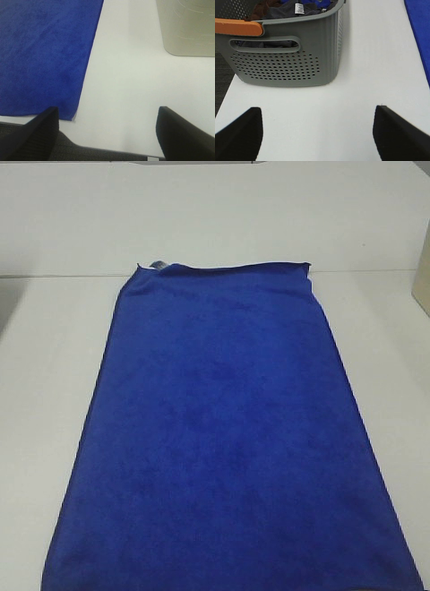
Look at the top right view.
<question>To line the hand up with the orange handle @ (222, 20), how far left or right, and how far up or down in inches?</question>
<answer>5.5 to the left / 1.3 up</answer>
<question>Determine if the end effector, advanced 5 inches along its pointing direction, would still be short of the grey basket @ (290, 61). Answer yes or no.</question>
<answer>Yes</answer>
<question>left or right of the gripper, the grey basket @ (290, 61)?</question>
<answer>left</answer>
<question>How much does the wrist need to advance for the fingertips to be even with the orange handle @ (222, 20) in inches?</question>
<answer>8.2</answer>
